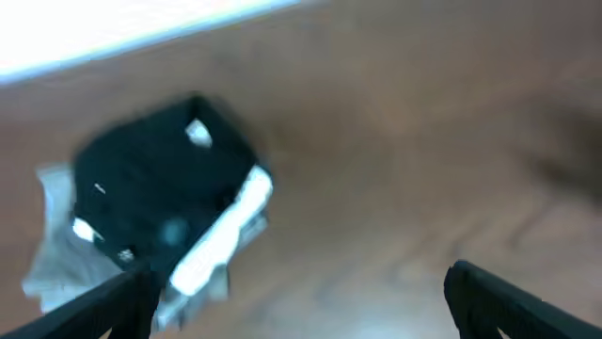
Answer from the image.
Q1. The black T-shirt located at (155, 184) is how far from the camera?
A1. Around 37.8 cm.

Q2. What distance separates pixel (267, 61) from pixel (362, 109)?
A2. Approximately 21.0 cm.

Q3. Pixel (7, 96) vs pixel (427, 267): how much deeper into the scene is the first?
A3. By about 17.3 cm.

Q4. If you measured straight from the black T-shirt located at (155, 184) to pixel (161, 69) with a ruler, what would you get?
A4. Roughly 33.9 cm.

